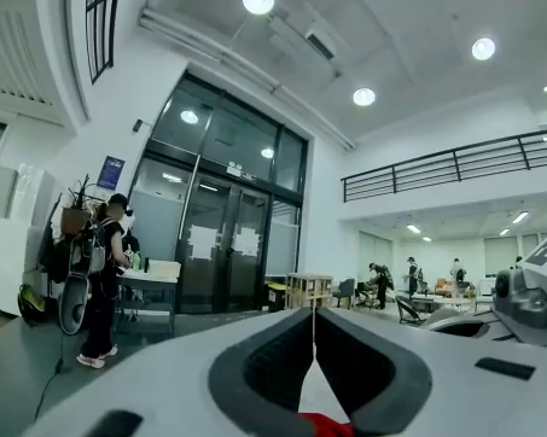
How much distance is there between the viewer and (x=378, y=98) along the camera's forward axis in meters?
3.496

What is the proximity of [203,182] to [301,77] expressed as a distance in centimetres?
315.0

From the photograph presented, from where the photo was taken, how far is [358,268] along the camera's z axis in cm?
505.3

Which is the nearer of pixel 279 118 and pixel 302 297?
pixel 302 297

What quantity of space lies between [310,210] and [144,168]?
3.407 metres

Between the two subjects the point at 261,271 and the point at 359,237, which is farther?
the point at 359,237

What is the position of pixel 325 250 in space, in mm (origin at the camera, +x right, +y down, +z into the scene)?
(1259, 797, 4314)

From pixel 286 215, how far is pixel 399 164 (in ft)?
10.021

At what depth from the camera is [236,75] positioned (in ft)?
11.070

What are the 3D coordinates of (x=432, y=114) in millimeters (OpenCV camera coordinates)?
(3920, -2768, 3174)

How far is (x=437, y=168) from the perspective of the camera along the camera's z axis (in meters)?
2.909

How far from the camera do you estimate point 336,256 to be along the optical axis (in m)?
4.530

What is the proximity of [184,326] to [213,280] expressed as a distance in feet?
3.107

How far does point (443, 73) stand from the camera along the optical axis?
7.166 ft

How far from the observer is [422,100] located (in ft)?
10.036

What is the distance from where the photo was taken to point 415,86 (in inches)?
110.30

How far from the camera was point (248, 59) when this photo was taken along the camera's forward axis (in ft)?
10.876

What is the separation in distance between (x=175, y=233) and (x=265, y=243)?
1.718 m

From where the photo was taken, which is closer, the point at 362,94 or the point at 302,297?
the point at 302,297

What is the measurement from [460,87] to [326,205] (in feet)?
14.696

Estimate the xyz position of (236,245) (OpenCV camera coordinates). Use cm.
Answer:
(-71.7, 51.2, 349.3)
